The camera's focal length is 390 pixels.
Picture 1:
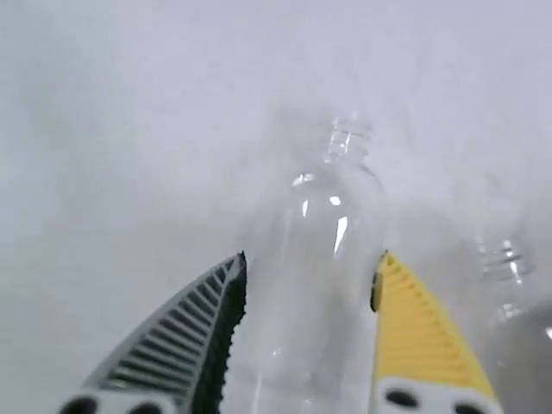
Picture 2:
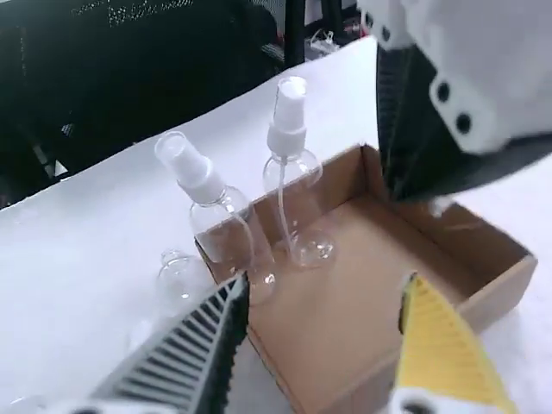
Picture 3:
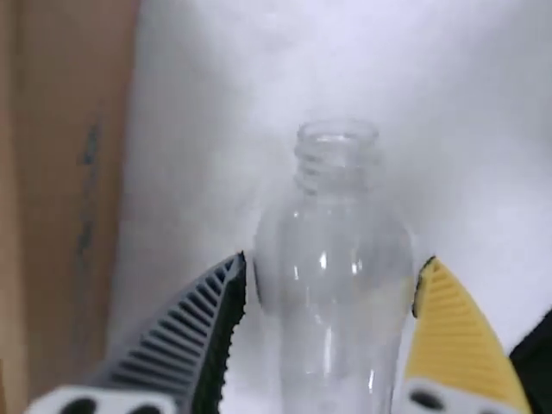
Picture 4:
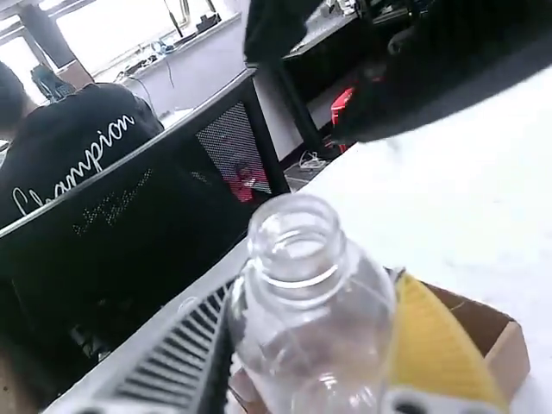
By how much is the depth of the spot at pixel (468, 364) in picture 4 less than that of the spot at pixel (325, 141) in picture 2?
26.2 centimetres
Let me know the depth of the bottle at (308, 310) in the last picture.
9.0 centimetres
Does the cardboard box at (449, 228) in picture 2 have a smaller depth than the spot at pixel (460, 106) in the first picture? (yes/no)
no
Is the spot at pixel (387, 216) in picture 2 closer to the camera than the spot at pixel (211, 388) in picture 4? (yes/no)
no
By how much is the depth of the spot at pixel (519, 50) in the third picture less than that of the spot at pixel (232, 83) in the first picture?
2.3 centimetres
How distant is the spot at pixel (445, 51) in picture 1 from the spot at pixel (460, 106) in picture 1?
1.8 centimetres
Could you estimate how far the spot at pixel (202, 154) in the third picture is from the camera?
12.2 centimetres
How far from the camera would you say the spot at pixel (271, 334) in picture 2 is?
25.1 centimetres
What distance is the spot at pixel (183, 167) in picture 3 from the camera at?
12.4 centimetres
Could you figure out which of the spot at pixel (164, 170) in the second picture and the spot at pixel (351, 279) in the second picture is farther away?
the spot at pixel (164, 170) in the second picture
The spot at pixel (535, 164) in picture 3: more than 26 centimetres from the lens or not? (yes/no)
no
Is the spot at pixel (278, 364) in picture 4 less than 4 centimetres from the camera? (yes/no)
no
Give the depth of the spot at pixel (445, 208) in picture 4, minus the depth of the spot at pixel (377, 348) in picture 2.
15.5 centimetres
